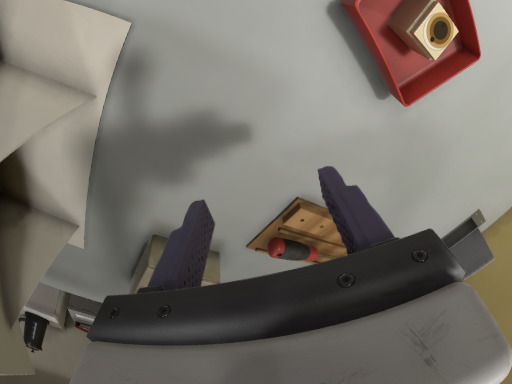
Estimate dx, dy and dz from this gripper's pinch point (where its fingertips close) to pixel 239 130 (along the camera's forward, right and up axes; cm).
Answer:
(10.2, -2.2, 6.8)

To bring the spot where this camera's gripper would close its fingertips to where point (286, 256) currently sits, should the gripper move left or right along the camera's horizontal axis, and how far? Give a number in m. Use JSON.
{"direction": "right", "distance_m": 0.044}

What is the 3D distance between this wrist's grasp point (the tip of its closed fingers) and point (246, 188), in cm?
16.7

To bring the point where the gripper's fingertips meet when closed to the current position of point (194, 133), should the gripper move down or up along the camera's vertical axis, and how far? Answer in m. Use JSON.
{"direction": "up", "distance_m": 0.065}

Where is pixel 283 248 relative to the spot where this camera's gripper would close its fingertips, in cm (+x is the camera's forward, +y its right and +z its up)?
(22.4, 3.8, -8.4)

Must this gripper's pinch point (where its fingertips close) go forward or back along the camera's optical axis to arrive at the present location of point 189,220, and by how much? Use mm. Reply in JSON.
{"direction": "back", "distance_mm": 20}

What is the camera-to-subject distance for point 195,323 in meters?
0.056

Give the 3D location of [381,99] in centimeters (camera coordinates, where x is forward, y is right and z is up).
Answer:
(23.5, 13.8, 10.1)

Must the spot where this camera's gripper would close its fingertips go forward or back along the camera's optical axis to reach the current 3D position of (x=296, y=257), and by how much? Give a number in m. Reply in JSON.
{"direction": "forward", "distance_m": 0.244}

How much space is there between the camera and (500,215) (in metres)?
0.497

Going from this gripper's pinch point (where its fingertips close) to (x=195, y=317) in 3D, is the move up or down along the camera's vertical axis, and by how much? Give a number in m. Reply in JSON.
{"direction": "down", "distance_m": 0.029}

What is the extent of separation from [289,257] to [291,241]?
1.04 inches

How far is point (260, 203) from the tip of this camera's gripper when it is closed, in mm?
191

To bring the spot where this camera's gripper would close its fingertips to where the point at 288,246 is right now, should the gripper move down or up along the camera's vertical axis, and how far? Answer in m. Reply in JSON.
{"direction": "down", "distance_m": 0.083}

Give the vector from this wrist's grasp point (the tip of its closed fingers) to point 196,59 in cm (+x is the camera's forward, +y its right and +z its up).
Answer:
(4.2, -5.8, 12.1)

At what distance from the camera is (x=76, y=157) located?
0.248m

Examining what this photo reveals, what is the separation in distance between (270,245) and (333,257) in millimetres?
152

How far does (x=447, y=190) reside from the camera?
1.205 ft

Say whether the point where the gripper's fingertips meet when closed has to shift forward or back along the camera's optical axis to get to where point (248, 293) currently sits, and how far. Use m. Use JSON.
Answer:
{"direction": "back", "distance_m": 0.091}

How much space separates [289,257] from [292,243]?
24mm
